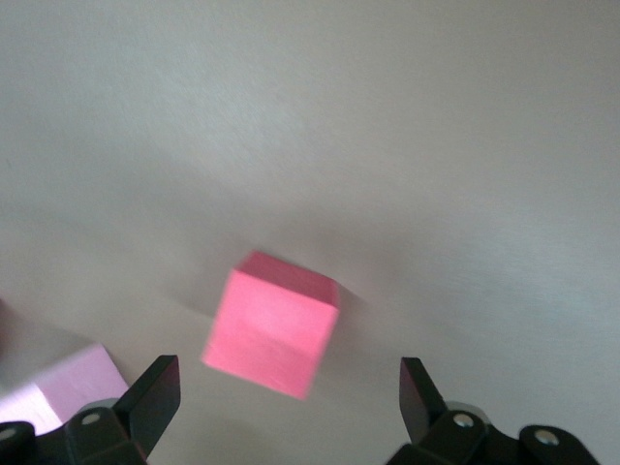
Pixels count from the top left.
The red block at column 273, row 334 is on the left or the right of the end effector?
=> left
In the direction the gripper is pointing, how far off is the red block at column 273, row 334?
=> 48 mm
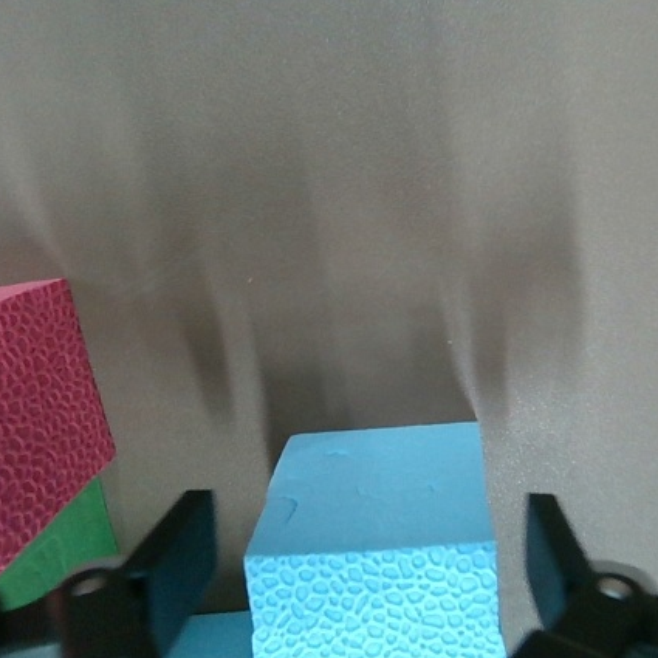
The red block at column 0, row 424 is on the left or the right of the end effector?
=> left
